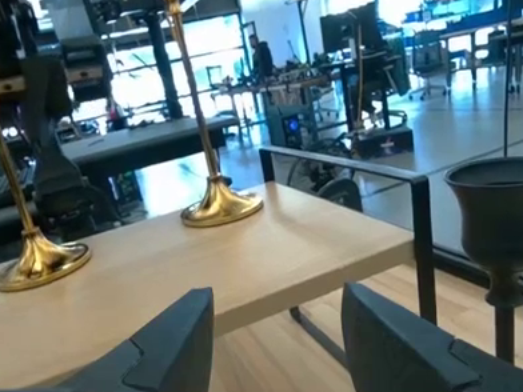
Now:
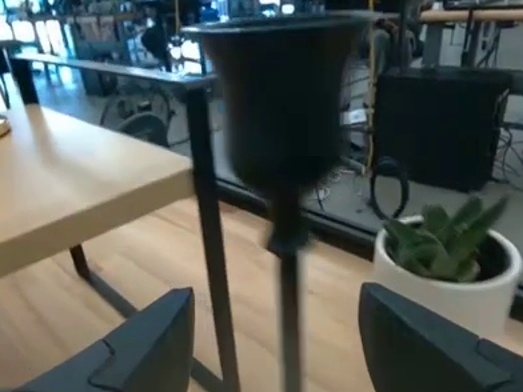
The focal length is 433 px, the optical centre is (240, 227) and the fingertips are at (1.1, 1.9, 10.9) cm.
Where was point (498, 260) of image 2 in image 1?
out of view
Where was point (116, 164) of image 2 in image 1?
[352, 234]
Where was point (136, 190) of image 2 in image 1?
[372, 255]
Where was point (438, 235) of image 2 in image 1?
out of view
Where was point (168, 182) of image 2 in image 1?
[396, 249]
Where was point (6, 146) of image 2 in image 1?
[262, 217]
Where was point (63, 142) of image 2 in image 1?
[303, 214]
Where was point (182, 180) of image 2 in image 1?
[405, 248]
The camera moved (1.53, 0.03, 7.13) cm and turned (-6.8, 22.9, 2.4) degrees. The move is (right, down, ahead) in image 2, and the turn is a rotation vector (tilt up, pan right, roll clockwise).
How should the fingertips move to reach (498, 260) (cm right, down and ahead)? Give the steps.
Match in image 1: out of view, so can't triangulate
Depth by eye ~ 23.1 cm
Right of the camera = (x - centre x) * depth / focal length = (498 - 240) * 23.1 / 433 = 13.8 cm
Down from the camera = (y - centre y) * depth / focal length = (260 - 227) * 23.1 / 433 = 1.8 cm
From the fingertips = (right, down, depth) - fingertips = (13.8, 1.8, 23.1) - (1.1, 1.9, 10.9) = (12.7, -0.1, 12.2) cm
Between the fingers? no
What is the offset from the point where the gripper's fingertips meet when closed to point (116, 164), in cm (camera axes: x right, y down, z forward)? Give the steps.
Match in image 1: (352, 234)
Lens distortion: small
Corrected for the turn = (352, 234) rotated by (6.8, -22.9, -2.4) degrees = (175, 181)
Shift in x = 175 - 116 = 59 px
Pixels from centre = 175 - 240 = -65 px
Depth = (focal length * move right - pixels from centre * move ahead) / shift = (433 * 1.53 - (-65) * 7.13) / 59 = (662.49 - (-463.45)) / 59 = 1125.94 / 59 = 19.1 cm
Right of the camera = (x - centre x) * depth / focal length = (116 - 240) * 19.1 / 433 = -5.5 cm
Down from the camera = (y - centre y) * depth / focal length = (164 - 227) * 19.1 / 433 = -2.8 cm
From the fingertips = (right, down, depth) - fingertips = (-5.5, -2.8, 19.1) - (1.1, 1.9, 10.9) = (-6.6, -4.7, 8.2) cm
Between the fingers? no
